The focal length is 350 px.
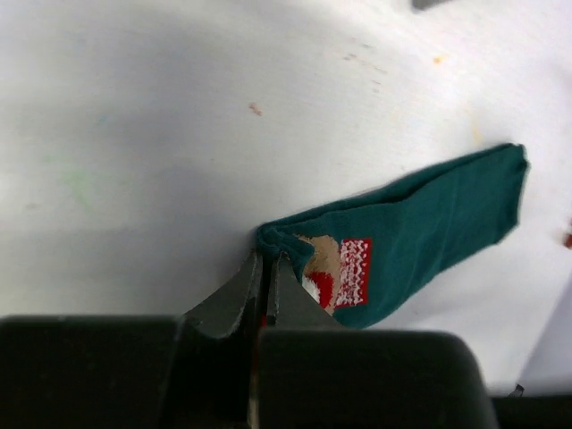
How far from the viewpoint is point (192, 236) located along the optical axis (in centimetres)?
13.4

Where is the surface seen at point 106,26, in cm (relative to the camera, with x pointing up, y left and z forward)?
(5.2, 4.9, 9.4)

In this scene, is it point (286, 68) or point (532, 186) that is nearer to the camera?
point (286, 68)

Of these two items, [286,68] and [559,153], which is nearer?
[286,68]

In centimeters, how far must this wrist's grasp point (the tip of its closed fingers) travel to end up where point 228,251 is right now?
1.8

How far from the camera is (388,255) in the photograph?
0.192 meters

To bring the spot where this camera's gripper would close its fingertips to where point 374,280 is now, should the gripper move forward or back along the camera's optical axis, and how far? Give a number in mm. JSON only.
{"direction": "forward", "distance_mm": 41}

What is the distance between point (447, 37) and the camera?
0.174m

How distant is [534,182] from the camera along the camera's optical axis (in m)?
0.311

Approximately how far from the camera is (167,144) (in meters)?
0.115

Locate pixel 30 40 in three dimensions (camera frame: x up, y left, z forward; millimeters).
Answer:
(44, 64, 87)

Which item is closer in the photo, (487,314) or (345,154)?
(345,154)

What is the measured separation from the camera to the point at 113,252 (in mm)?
119

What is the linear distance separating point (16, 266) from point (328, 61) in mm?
130

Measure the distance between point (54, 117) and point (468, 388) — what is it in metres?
0.111

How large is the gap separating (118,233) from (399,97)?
13.9 centimetres

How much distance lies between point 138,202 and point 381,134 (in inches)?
4.62

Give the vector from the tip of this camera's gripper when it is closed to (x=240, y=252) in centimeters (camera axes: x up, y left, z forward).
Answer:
(0.2, 1.3, 0.1)

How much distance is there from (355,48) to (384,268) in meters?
0.113

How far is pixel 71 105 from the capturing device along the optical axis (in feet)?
0.316

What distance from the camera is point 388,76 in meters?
0.161

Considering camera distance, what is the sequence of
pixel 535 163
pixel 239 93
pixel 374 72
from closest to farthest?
pixel 239 93 < pixel 374 72 < pixel 535 163

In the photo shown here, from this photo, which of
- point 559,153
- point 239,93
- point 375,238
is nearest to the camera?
point 239,93

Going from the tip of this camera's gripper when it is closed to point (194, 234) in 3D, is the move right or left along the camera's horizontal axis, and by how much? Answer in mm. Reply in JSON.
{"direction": "left", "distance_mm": 29}

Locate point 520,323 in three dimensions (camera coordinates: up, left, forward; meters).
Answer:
(-0.146, -0.322, 0.472)

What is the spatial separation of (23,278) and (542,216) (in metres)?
0.427

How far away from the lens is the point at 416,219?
7.97 inches
